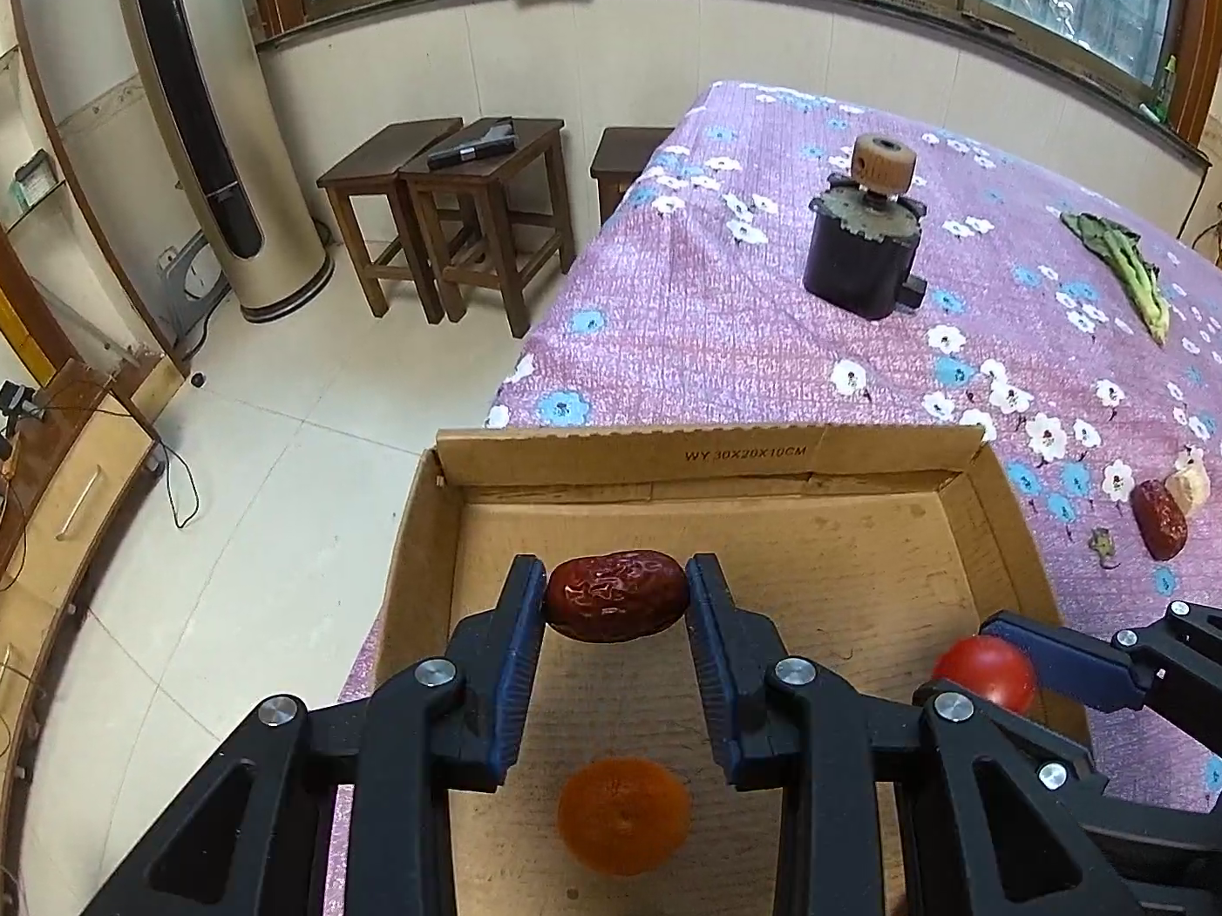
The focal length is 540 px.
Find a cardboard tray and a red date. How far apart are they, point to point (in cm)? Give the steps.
Cardboard tray: at (874, 542), depth ≈ 18.1 cm
Red date: at (618, 597), depth ≈ 10.7 cm
Difference in the image plane ≈ 9.6 cm
Depth difference = 18.1 - 10.7 = 7.4 cm
Total distance = sqrt(difference in the image plane^2 + depth difference^2) = sqrt(9.6^2 + 7.4^2) = 12.1 cm
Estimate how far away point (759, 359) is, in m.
0.234
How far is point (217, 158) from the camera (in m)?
1.054
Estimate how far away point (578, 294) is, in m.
0.275
